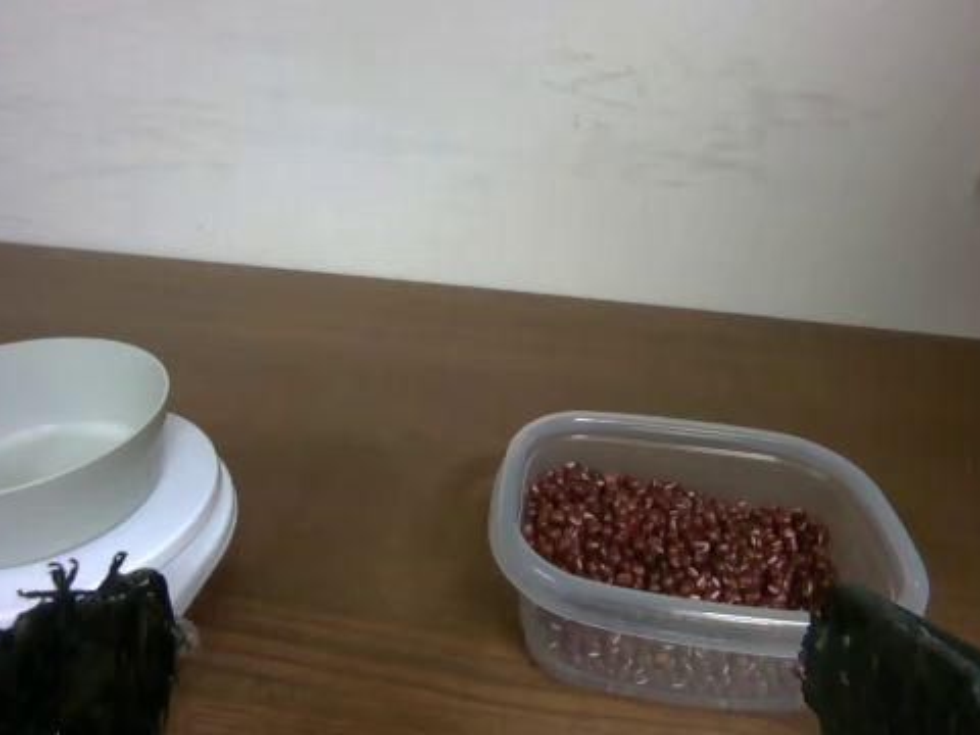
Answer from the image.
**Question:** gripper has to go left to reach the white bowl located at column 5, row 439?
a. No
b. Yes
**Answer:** b. Yes

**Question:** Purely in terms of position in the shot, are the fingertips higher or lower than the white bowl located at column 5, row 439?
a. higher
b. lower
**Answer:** b. lower

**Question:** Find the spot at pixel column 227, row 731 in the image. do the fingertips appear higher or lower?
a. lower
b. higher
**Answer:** b. higher

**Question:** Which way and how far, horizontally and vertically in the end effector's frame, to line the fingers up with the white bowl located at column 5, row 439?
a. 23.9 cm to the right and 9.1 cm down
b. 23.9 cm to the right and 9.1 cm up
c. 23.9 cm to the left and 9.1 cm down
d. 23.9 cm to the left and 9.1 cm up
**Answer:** c. 23.9 cm to the left and 9.1 cm down

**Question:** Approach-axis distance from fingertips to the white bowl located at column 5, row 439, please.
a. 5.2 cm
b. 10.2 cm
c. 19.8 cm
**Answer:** c. 19.8 cm

